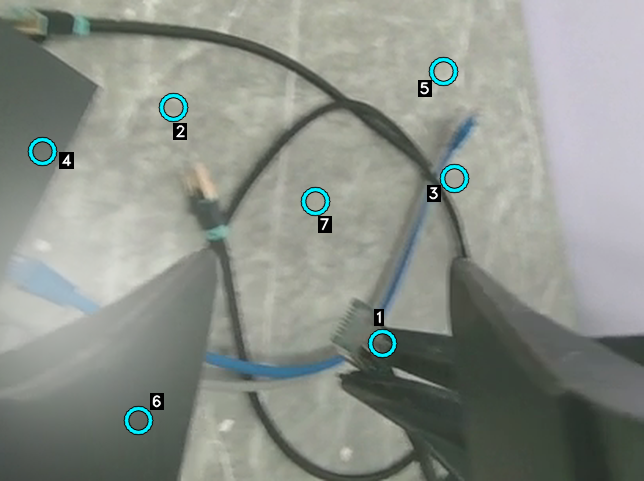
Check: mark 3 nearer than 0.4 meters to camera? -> No.
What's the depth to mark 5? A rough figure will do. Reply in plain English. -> Measured from the camera, mark 5 is 0.55 meters away.
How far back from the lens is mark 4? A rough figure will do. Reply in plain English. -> From the viewpoint of this photo, mark 4 is 0.26 meters away.
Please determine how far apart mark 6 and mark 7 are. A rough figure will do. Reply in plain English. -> Measured point to point, mark 6 and mark 7 are 0.32 meters apart.
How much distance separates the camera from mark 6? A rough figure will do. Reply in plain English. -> The camera is separated from mark 6 by 0.10 meters.
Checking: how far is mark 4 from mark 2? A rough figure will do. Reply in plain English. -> The distance of mark 4 from mark 2 is about 0.09 meters.
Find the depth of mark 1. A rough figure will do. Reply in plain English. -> Seen from the camera, mark 1 lies at a depth of 0.18 meters.
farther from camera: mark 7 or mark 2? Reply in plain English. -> Given mark 7 and mark 2, the farther one from the lens is mark 7.
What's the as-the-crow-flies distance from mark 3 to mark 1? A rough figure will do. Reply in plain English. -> Straight-line distance, mark 3 to mark 1: 0.39 meters.
